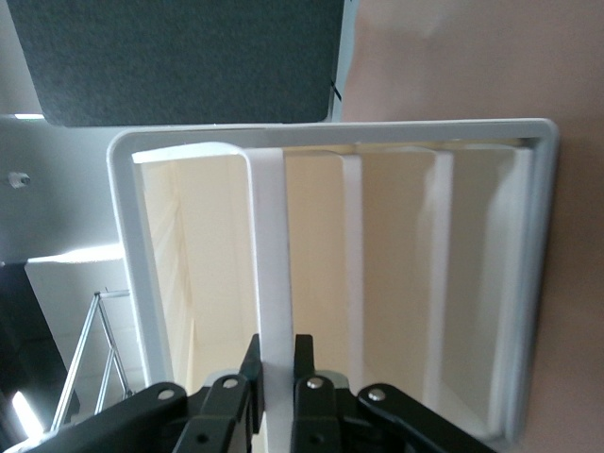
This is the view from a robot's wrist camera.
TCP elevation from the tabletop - 220 millimeters
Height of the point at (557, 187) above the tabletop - 0 millimeters
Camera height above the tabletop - 246 millimeters
